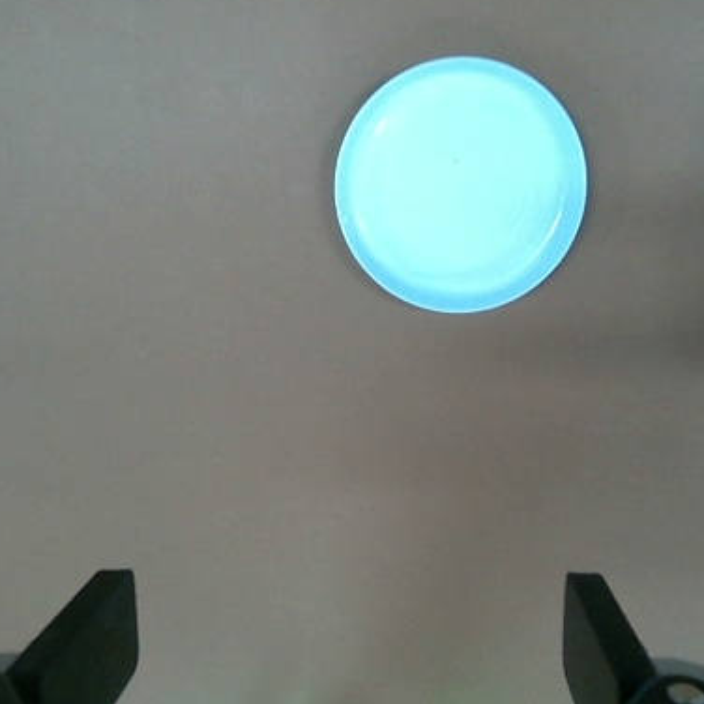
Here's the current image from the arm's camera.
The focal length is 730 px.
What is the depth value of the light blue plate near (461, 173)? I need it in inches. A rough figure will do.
22 in
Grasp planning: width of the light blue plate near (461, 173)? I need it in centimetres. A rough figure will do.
19 cm
